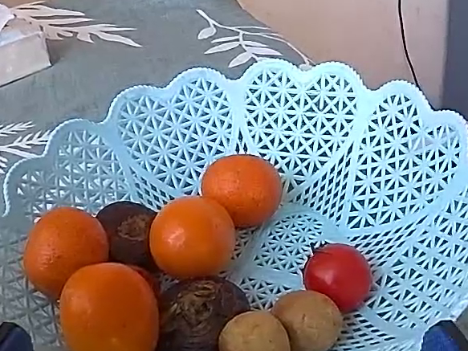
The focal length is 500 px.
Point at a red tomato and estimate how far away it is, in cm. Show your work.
Position in the image: (337, 271)
Edges: (311, 255), (369, 293)
Size in the image = sqrt((369 - 311)**2 + (293 - 255)**2) = 69 px
Physical size ~ 2.7 cm
Depth = focal length * physical size / size in the image = 500 * 2.7 / 69 = 19.6 cm
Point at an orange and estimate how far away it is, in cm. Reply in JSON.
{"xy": [109, 322], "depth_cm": 15.9}
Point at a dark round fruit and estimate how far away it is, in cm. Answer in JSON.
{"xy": [198, 308], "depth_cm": 17.9}
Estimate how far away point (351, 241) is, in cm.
22.7
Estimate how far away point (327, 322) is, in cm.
16.8
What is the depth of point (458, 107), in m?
1.511
